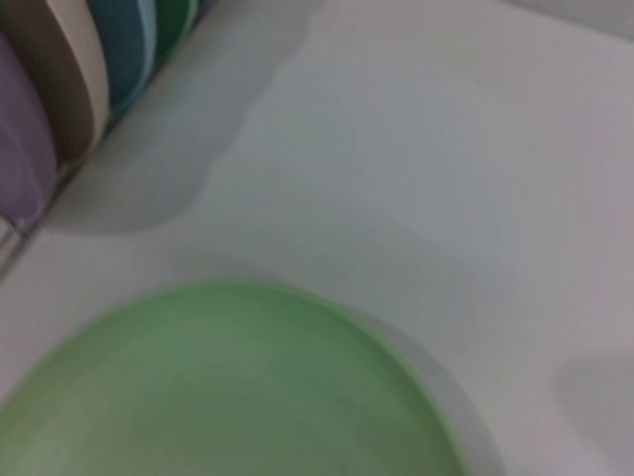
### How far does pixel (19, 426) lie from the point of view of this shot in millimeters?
237 mm.

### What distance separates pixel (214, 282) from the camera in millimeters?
260 mm.

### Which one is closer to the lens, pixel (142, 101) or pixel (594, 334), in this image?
Pixel (594, 334).

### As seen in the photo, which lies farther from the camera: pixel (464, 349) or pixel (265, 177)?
Pixel (265, 177).

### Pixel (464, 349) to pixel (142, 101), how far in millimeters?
212 mm.

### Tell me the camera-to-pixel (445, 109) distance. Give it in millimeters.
309 mm.

